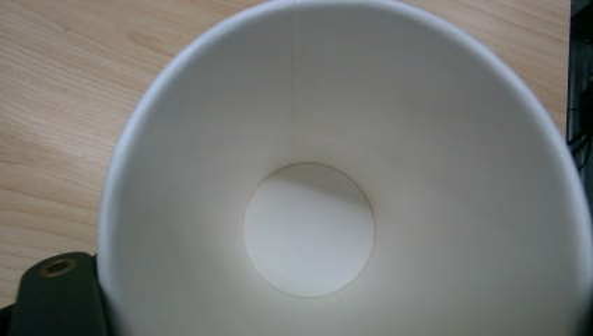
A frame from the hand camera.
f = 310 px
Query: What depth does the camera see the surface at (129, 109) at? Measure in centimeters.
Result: Roughly 17.0 centimeters.
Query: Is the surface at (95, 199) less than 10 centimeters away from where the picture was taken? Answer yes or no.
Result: No.
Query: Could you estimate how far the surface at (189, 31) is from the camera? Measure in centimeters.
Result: Roughly 18.9 centimeters.
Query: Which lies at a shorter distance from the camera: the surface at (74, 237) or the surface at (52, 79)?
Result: The surface at (74, 237).
